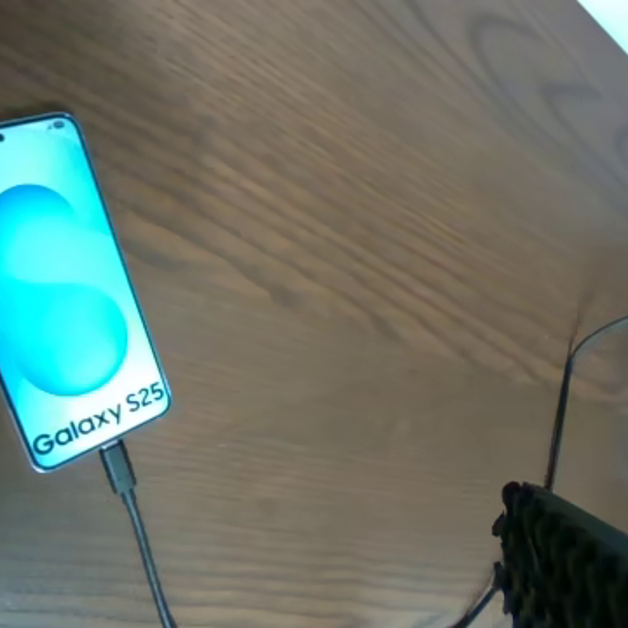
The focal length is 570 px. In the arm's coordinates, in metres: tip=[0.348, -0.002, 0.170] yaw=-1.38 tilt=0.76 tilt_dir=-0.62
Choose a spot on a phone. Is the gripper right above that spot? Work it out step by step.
Phone: pixel (4, 173)
Where the gripper would land: (9, 406)
Offset right in the picture ≈ -0.005 m
Offset up in the picture ≈ 0.097 m
Picture right, in the arm's axes = (cos(yaw), sin(yaw)) = (cos(-1.38), sin(-1.38)) = (0.190, -0.982)
Picture up, in the arm's axes = (-sin(yaw), cos(yaw)) = (0.982, 0.190)
Move = offset right * picture right + offset up * picture up = -0.005 * (0.190, -0.982) + 0.097 * (0.982, 0.190) = (0.094, 0.023) m
New position = tip + move = (0.348, -0.002) + (0.094, 0.023) = (0.442, 0.021) m
Distance to move = sqrt(0.094^2 + 0.023^2) = 0.097 m
Lined up (within 0.02 m)? 0.097 >= 0.02, so no
